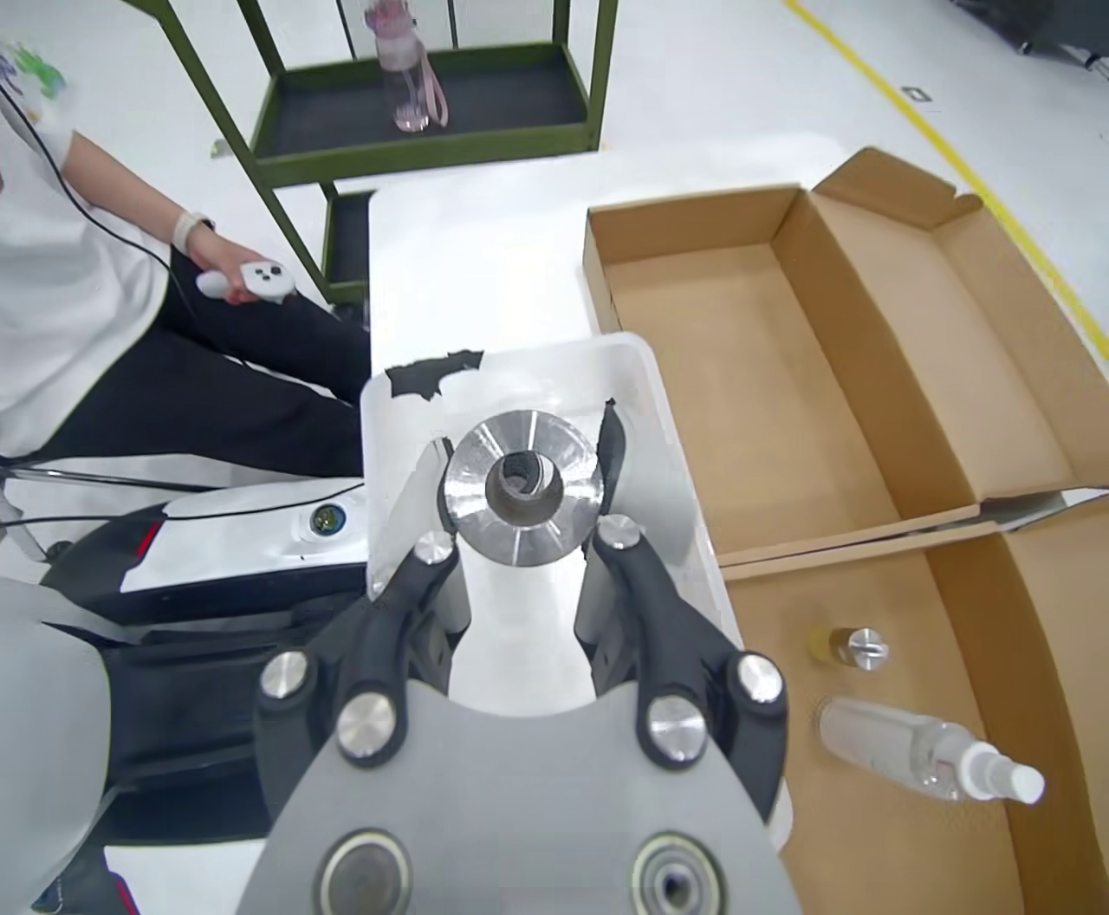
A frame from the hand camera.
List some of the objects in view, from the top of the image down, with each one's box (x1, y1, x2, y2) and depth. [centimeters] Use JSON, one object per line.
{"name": "pink water bottle", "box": [365, 0, 448, 133], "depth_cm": 78.8}
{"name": "green metal cart", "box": [124, 0, 618, 303], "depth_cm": 84.0}
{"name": "small bottle", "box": [377, 25, 430, 133], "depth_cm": 72.6}
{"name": "brown cardboard box", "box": [584, 150, 1109, 566], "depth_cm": 33.5}
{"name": "white wristband", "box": [172, 212, 211, 256], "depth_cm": 53.1}
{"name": "white plastic bin", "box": [361, 334, 742, 647], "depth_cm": 32.3}
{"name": "small bottle", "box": [808, 627, 890, 672], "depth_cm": 24.6}
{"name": "small bottle", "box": [818, 698, 1045, 804], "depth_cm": 18.1}

